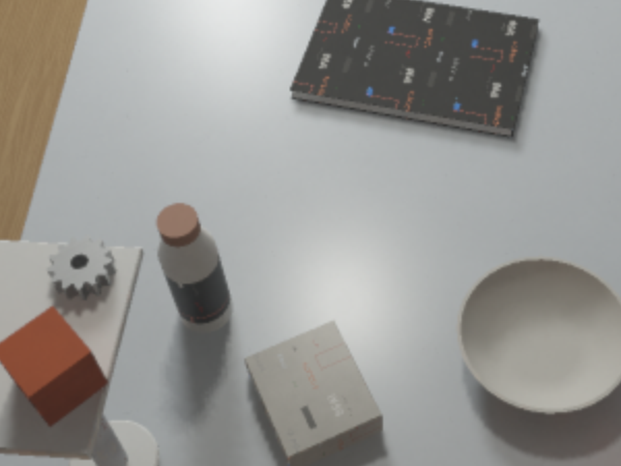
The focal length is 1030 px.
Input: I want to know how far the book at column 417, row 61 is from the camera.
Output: Approximately 982 mm
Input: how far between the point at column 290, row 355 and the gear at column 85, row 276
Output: Approximately 213 mm
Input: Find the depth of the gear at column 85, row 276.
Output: Approximately 637 mm
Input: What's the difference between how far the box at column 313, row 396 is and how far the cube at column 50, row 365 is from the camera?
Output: Approximately 204 mm
